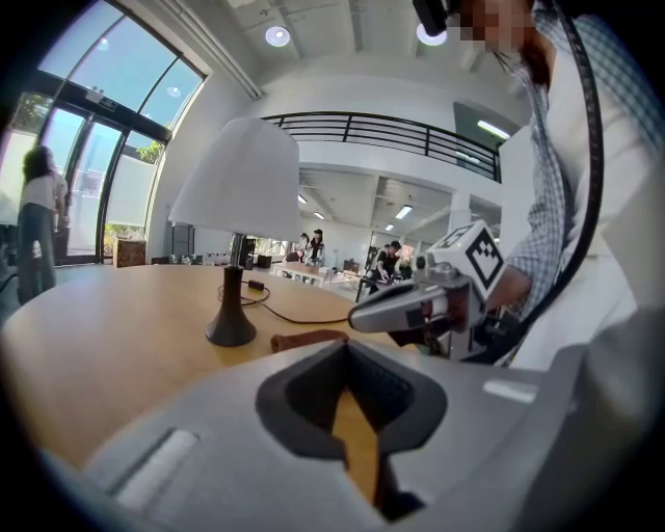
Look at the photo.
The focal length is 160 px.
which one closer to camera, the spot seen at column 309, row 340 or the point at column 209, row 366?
The point at column 209, row 366

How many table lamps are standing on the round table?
One

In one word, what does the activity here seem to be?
Manipulation

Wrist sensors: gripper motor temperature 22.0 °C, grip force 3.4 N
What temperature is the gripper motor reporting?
The gripper motor is reporting 22.0 °C.

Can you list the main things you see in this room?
Lamp, round wooden table, cord, grippers, people, large windows, balcony railing, ceiling lights

